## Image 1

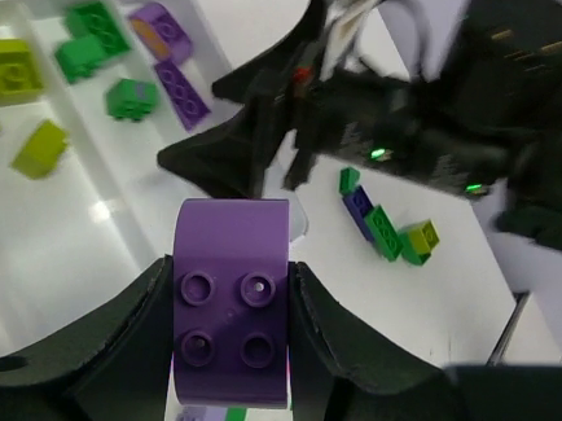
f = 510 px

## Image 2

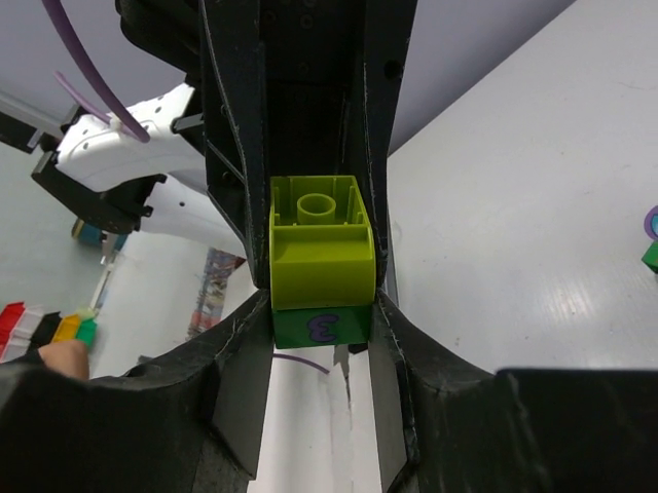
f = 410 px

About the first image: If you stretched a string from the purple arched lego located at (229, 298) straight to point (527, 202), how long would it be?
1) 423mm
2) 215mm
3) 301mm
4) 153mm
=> 2) 215mm
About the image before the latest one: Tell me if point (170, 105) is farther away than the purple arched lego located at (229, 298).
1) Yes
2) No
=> 1) Yes
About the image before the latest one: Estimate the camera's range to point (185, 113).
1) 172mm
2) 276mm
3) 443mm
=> 3) 443mm
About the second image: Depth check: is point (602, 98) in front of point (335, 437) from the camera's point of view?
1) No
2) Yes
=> 2) Yes
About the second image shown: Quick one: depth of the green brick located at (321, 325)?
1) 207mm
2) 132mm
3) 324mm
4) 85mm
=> 2) 132mm
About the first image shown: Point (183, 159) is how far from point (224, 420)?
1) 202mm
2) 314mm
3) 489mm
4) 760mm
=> 1) 202mm
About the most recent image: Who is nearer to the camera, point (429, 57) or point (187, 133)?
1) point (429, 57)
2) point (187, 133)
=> 2) point (187, 133)
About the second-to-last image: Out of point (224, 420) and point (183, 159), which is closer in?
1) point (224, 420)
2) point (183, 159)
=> 2) point (183, 159)
